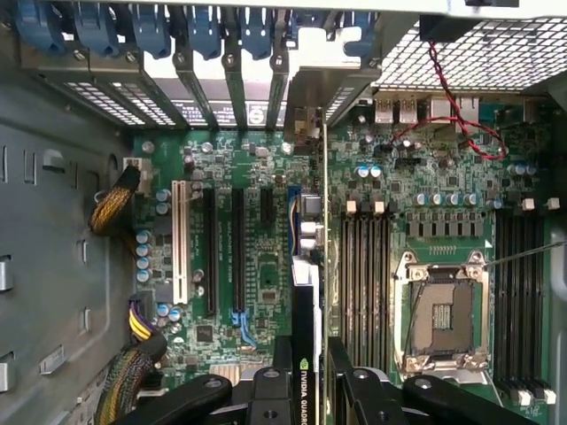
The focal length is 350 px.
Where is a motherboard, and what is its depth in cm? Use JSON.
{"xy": [257, 266], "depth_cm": 26.0}
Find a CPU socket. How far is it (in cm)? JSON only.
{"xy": [442, 309], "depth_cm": 27.0}
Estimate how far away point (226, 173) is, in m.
0.256
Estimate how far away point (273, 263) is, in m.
0.260
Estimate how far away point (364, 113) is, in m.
0.255
